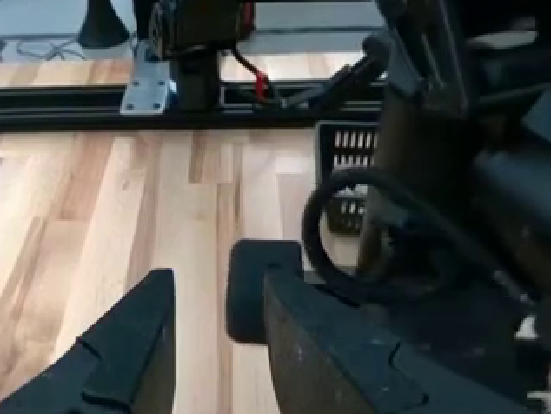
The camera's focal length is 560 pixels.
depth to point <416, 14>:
20.0 centimetres
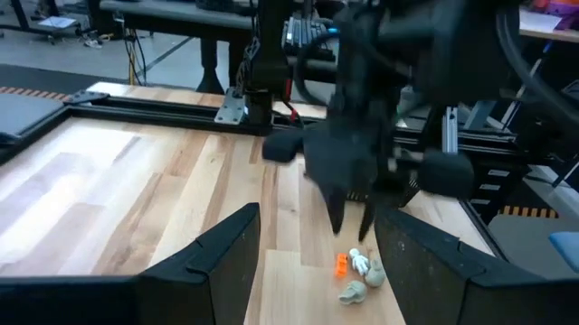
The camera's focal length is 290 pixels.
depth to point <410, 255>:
8.1 centimetres
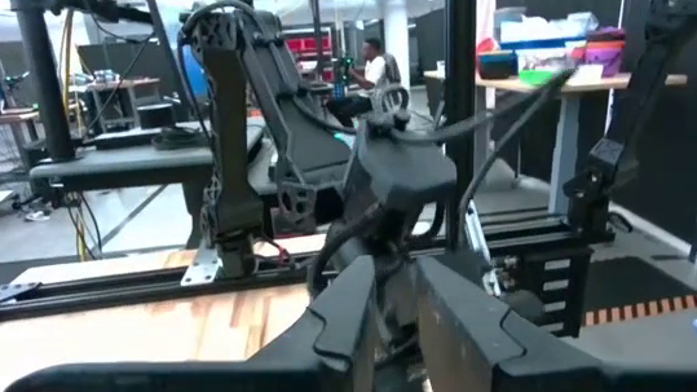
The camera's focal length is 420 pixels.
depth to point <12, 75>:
443.3 centimetres
